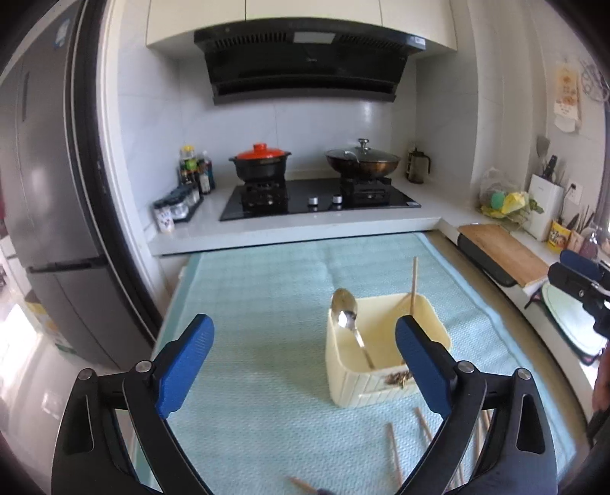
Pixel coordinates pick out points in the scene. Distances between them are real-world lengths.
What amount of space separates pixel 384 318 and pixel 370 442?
20.6 centimetres

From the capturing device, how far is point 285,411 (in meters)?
0.311

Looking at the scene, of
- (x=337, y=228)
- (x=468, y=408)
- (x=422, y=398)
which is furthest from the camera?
(x=337, y=228)

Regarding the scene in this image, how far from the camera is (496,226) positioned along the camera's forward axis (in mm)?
650

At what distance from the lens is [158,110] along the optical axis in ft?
2.267

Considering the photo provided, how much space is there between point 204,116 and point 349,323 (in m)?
1.164

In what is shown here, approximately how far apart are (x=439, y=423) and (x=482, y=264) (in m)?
0.489

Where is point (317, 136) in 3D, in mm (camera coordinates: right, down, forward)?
(71, -595, 1109)

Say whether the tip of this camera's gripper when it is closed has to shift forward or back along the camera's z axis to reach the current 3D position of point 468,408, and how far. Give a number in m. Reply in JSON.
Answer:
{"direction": "back", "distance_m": 0.084}

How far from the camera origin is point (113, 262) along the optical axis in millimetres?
613

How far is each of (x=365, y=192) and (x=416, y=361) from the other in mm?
908

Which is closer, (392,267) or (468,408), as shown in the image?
(468,408)

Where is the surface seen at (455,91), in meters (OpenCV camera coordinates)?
(0.689, -0.727, 0.709)

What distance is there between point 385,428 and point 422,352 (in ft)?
0.997

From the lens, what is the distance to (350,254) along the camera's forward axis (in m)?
0.675

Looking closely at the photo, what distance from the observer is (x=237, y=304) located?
0.521m

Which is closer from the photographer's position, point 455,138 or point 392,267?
point 392,267

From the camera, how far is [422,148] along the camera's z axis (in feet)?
3.608

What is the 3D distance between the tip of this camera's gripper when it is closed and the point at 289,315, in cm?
37.7

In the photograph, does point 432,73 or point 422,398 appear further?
point 432,73

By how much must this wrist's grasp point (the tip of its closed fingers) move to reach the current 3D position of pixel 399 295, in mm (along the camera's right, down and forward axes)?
(155, 35, 222)

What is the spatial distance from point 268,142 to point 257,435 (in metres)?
1.179

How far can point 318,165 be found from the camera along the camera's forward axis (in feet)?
3.909

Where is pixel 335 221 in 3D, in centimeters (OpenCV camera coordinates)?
(10.2, -10.0, 74.0)

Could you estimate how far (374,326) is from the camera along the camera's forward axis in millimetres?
361

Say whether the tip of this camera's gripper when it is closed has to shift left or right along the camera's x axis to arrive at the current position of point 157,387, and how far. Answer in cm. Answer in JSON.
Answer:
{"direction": "left", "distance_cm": 5.0}

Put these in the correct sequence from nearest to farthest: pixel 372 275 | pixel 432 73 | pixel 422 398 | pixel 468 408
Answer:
pixel 468 408 → pixel 422 398 → pixel 372 275 → pixel 432 73
